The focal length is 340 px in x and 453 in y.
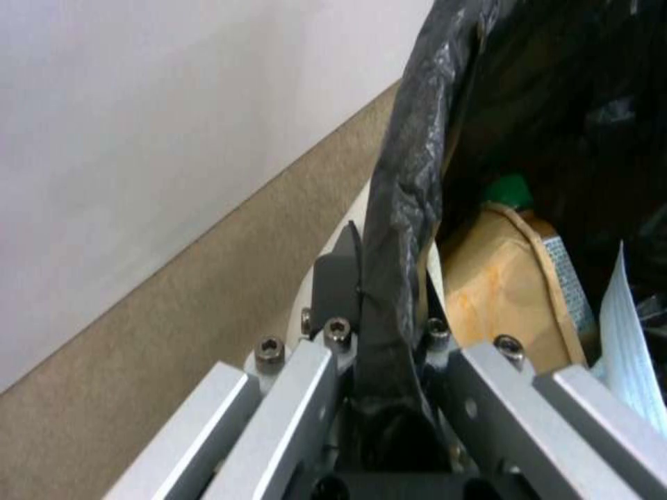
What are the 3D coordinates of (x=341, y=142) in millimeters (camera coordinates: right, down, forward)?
(16, -133, 579)

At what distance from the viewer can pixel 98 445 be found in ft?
1.312

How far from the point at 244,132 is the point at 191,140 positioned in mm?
72

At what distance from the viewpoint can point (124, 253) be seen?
0.404 meters

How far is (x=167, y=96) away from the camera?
33.1 cm

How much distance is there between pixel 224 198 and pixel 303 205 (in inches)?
4.73

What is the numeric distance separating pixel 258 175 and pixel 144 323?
0.706 feet

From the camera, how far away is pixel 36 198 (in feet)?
0.987

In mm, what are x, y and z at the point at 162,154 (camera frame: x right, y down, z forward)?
(-181, -74, 362)

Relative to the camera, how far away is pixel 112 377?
1.382 ft

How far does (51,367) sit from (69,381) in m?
0.025

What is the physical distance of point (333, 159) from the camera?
56.7cm

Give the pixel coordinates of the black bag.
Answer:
[406, 194]

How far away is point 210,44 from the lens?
331 millimetres

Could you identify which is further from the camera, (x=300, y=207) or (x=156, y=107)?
(x=300, y=207)

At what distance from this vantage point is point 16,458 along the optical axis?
0.383m

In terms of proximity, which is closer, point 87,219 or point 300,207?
point 87,219
